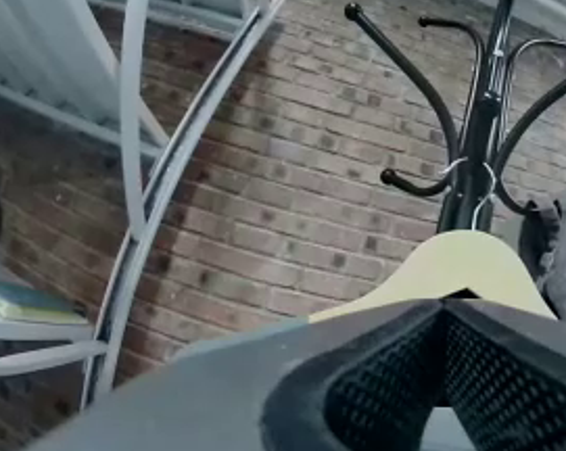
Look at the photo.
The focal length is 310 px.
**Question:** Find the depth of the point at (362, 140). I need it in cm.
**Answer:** 83.2cm

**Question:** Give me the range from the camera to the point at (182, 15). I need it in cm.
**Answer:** 93.1cm

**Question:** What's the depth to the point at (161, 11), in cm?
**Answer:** 95.5cm

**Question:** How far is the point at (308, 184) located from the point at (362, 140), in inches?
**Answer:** 7.6in

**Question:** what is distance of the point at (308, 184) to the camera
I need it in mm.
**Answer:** 819mm

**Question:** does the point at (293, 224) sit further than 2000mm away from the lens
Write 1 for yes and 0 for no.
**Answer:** 0

